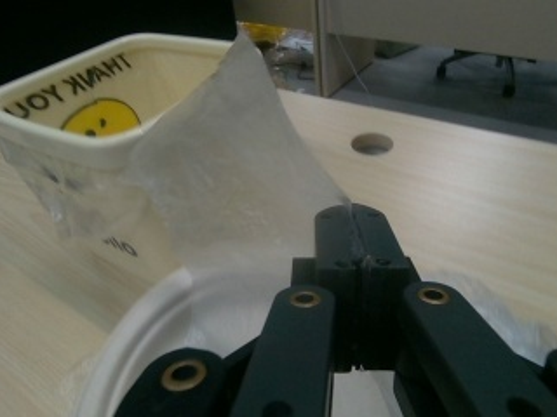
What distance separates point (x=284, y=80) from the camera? 216.0 cm
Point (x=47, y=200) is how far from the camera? 27.7 cm
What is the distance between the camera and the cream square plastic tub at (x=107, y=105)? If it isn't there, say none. 35.7 cm
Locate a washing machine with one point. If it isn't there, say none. none
